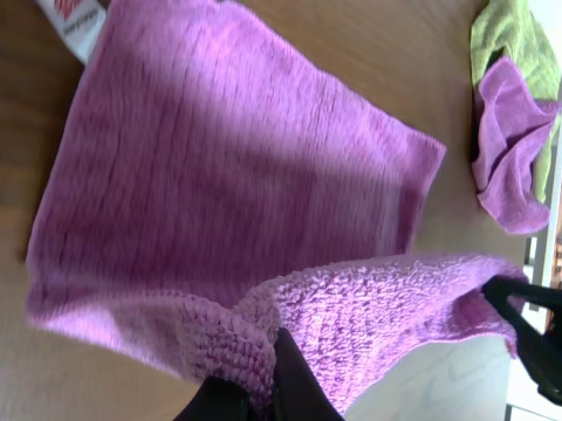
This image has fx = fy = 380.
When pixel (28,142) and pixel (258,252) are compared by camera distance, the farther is pixel (258,252).
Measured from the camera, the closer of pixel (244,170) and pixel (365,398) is pixel (244,170).
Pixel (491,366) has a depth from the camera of 69.6 cm.
